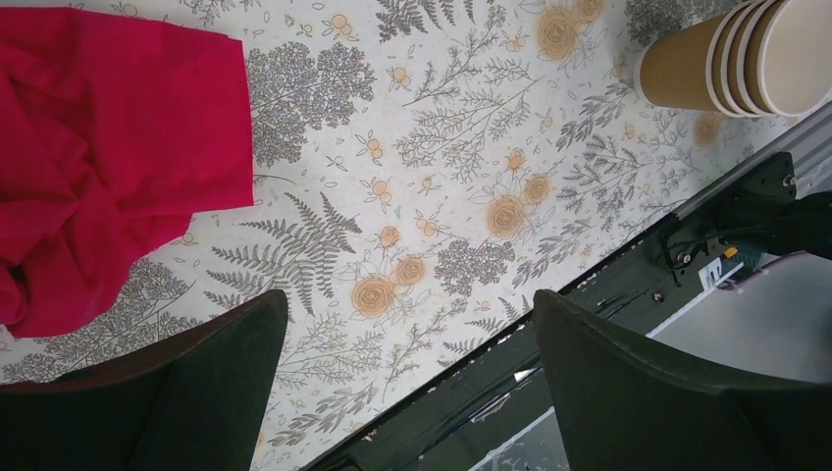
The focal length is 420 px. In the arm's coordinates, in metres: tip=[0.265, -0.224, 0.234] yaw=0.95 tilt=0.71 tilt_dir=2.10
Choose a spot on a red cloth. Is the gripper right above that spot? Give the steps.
Red cloth: pixel (126, 113)
Going straight down, the gripper lands at: (327, 204)
Gap right in the picture: about -0.132 m
Gap up in the picture: about 0.070 m
Picture right, in the arm's axes = (cos(yaw), sin(yaw)) = (cos(0.95), sin(0.95)) = (0.582, 0.813)
Picture up, in the arm's axes = (-sin(yaw), cos(yaw)) = (-0.813, 0.582)
Move = gap right * picture right + gap up * picture up = -0.132 * (0.582, 0.813) + 0.070 * (-0.813, 0.582) = (-0.134, -0.067) m
New position = tip + move = (0.265, -0.224) + (-0.134, -0.067) = (0.131, -0.291) m
Distance to move = sqrt((-0.134)^2 + (-0.067)^2) = 0.150 m
Lined up (within 0.02 m)? 0.150 >= 0.02, so no
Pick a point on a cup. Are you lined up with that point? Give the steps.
Cup: pixel (790, 73)
Going straight down, the gripper lands at: (327, 204)
Gap right in the picture: about 0.319 m
Gap up in the picture: about 0.101 m
Picture right, in the arm's axes = (cos(yaw), sin(yaw)) = (cos(0.95), sin(0.95)) = (0.582, 0.813)
Picture up, in the arm's axes = (-sin(yaw), cos(yaw)) = (-0.813, 0.582)
Move = gap right * picture right + gap up * picture up = 0.319 * (0.582, 0.813) + 0.101 * (-0.813, 0.582) = (0.104, 0.318) m
New position = tip + move = (0.265, -0.224) + (0.104, 0.318) = (0.369, 0.094) m
Distance to move = sqrt(0.104^2 + 0.318^2) = 0.335 m
Lined up (within 0.02 m)? 0.335 >= 0.02, so no
